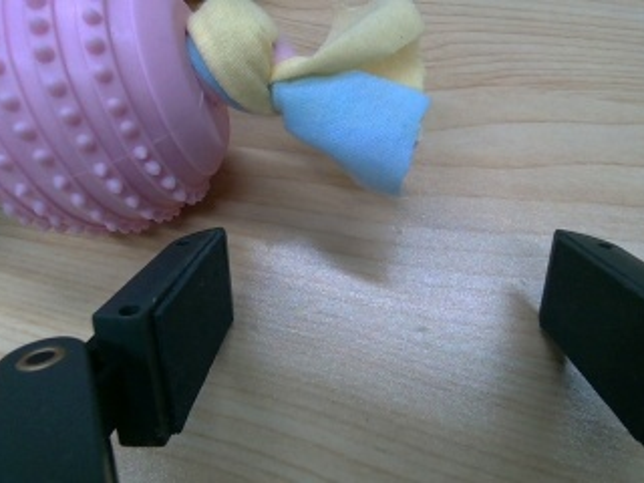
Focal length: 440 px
> how far apart the ball at (65, 111) and the spot at (439, 103)
(in centimeters)
about 9.8cm
> how far apart the spot at (264, 292) and the spot at (566, 355)
(in centimeters)
about 6.6cm
> how far apart the spot at (270, 151) and the spot at (638, 439)
(in centimeters)
about 10.4cm
> how far apart the spot at (256, 294) and the spot at (5, 115)
(in centimeters)
about 5.7cm
